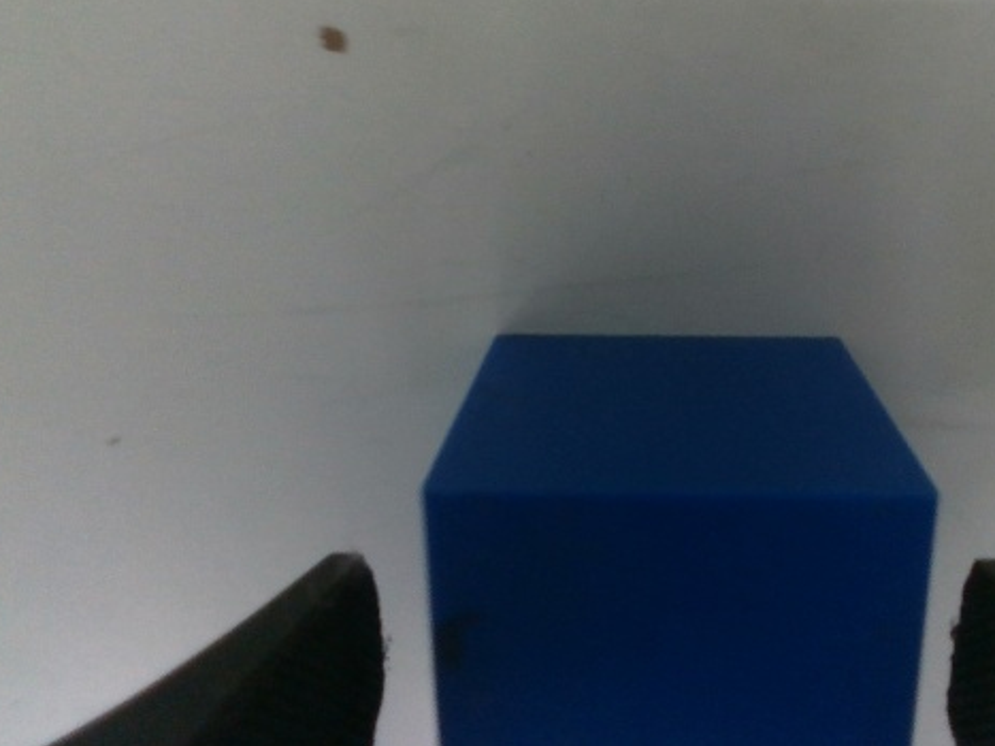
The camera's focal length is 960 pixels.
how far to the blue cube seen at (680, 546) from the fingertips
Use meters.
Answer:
roughly 0.018 m
